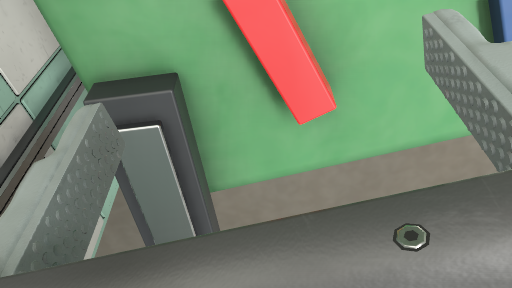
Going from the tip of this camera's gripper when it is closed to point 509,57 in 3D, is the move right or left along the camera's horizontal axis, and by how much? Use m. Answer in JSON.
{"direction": "right", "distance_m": 0.060}

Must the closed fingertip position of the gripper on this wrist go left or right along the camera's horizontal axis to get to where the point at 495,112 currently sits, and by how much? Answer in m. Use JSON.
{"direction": "right", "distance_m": 0.052}

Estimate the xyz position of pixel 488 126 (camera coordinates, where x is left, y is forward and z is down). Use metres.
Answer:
(-0.056, 0.104, -0.004)

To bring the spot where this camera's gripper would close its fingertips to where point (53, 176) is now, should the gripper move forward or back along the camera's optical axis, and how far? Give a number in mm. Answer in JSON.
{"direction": "back", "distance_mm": 29}

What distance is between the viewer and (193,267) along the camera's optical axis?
6.5 centimetres

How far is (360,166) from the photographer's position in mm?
1370

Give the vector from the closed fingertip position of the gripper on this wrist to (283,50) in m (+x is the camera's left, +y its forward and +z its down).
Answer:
(-0.015, 0.106, -0.035)

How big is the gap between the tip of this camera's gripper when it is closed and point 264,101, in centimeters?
16.0

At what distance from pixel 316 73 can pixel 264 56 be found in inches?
1.35

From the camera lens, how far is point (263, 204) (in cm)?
146.3

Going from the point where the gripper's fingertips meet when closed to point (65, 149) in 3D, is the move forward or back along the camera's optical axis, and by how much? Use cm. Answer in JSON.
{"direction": "back", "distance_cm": 1.9}

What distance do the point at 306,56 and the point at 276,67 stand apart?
1.9 centimetres

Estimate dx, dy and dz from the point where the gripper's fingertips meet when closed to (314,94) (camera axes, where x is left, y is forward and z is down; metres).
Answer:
(-0.036, 0.125, -0.011)

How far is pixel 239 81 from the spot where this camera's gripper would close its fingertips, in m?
0.152

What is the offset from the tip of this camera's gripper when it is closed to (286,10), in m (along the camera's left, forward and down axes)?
(-0.016, 0.097, -0.056)

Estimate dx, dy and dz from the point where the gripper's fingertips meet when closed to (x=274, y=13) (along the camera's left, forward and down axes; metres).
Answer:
(-0.009, 0.093, -0.053)

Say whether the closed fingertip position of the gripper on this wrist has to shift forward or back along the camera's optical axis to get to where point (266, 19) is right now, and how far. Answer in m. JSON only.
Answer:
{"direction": "forward", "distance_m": 0.095}

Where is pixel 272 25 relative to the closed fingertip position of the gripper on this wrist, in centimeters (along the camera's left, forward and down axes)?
(-0.8, 9.7, -4.7)

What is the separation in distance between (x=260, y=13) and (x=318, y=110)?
7.5cm

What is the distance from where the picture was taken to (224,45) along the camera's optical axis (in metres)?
0.285
